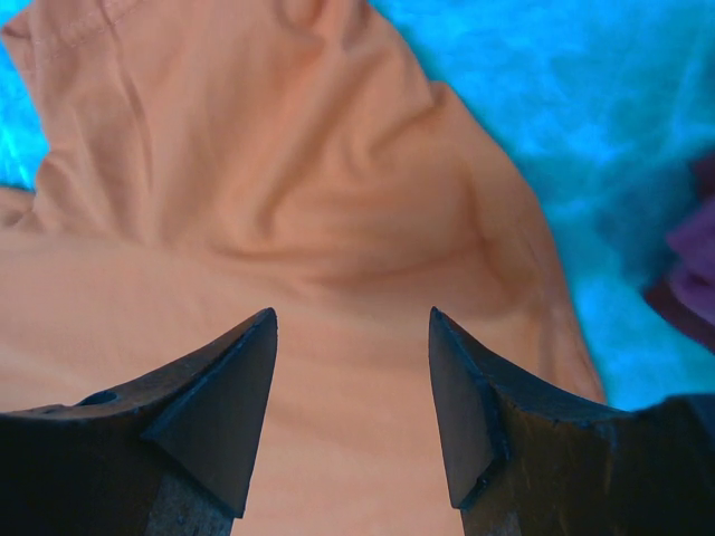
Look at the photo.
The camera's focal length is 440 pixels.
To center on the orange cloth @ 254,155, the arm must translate left.
